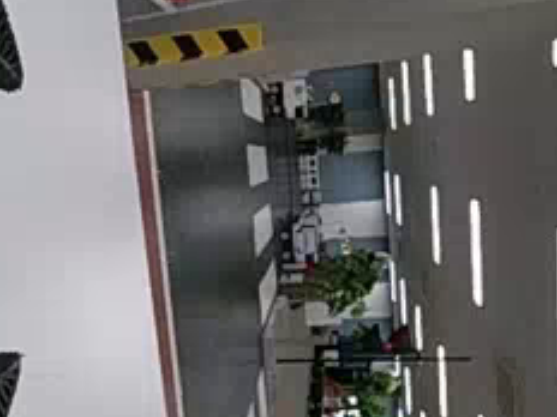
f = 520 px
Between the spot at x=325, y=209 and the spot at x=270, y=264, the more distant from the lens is the spot at x=325, y=209.
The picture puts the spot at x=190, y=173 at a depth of 13.4 feet.
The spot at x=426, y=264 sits 29.4 feet from the camera.
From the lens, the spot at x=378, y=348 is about 23.6 feet away.
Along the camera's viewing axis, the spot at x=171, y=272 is 11.3 feet out.
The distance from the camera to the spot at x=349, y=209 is 33.6 feet.
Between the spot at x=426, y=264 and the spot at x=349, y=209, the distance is 6.3 feet.
